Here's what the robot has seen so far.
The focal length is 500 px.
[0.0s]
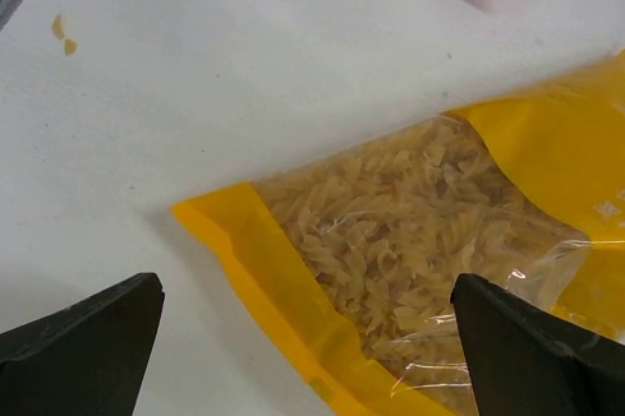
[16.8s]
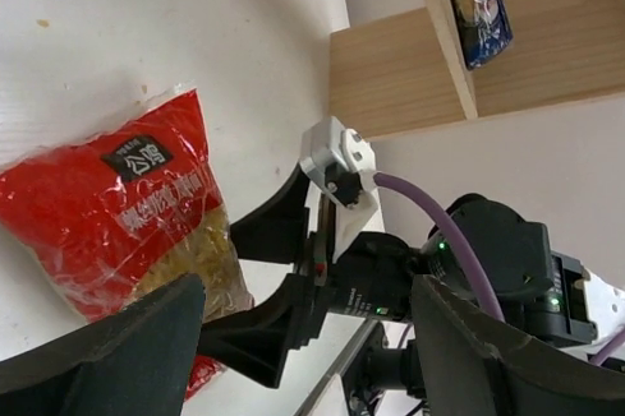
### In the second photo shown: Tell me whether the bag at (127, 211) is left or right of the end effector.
left

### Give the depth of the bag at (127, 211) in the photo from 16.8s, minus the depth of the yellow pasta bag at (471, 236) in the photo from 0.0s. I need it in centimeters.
9.2

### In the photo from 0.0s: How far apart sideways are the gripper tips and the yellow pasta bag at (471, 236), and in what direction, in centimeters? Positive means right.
6.4

